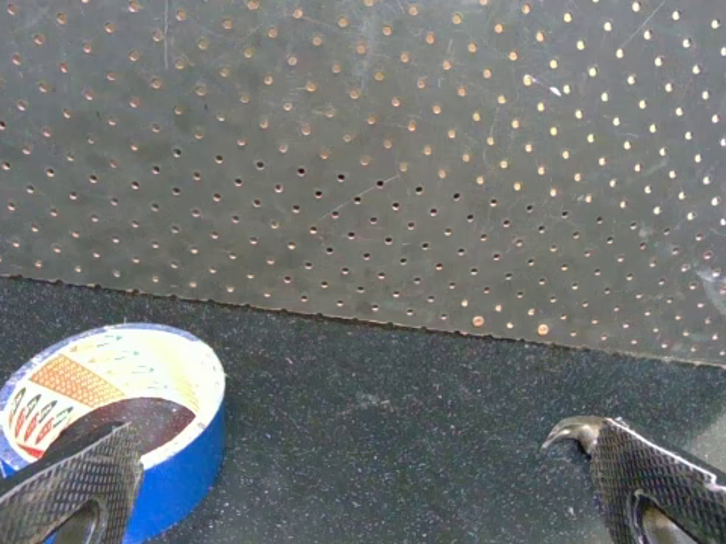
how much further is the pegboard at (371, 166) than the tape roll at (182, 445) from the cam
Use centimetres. 12.6
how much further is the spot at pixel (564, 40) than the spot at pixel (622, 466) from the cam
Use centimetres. 20.5
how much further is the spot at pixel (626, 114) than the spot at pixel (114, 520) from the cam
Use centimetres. 22.4
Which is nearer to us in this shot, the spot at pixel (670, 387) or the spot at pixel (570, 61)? spot at pixel (570, 61)
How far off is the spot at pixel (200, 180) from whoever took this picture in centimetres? 32.2
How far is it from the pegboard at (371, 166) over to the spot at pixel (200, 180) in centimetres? 11.1
